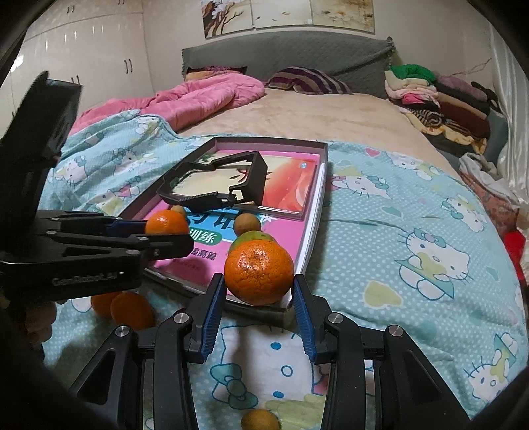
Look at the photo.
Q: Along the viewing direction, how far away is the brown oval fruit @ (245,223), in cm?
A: 19.8 cm
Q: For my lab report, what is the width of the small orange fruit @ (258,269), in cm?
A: 3.8 cm
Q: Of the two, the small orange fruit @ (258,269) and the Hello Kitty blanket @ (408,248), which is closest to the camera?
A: the small orange fruit
